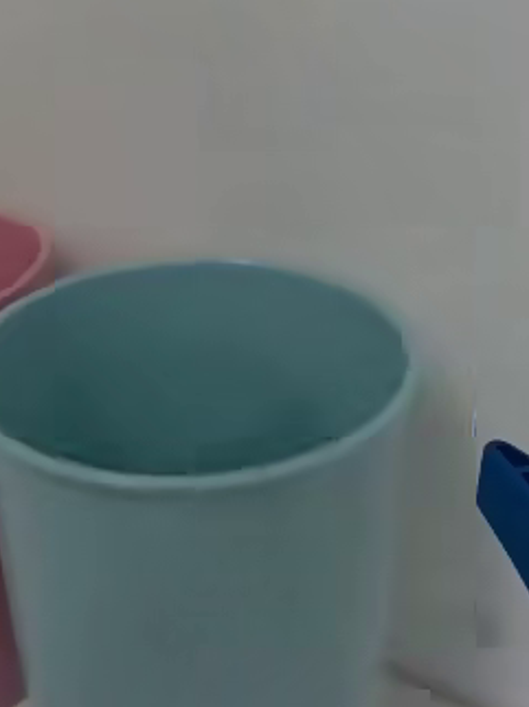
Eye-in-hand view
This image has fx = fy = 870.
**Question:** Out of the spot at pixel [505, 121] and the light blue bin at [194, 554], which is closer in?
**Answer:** The light blue bin at [194, 554], I think.

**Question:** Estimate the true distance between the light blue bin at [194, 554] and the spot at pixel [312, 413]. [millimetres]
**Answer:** The distance is about 129 mm.

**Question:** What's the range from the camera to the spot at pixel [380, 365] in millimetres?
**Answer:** 344 mm or so.

